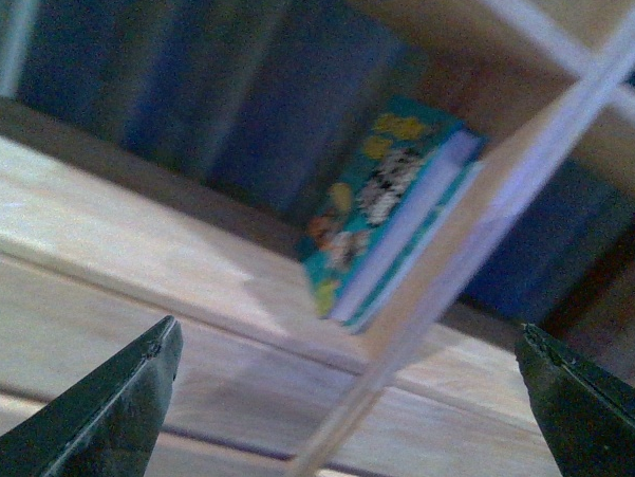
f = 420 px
The camera's distance to the point at (294, 405) comes out to 0.445 meters.
The depth of the teal book near (388, 215) is 0.429 meters.
The real-world distance between the teal book near (388, 215) and the point at (316, 291) is approximately 0.135 meters.
The estimated depth of the point at (234, 263) from the camera is 0.477 meters.
Comparing how far the point at (585, 40) and the point at (389, 385) are from the camera, the farther is the point at (389, 385).
Of the point at (316, 291) and the point at (576, 401), the camera is closer to the point at (576, 401).
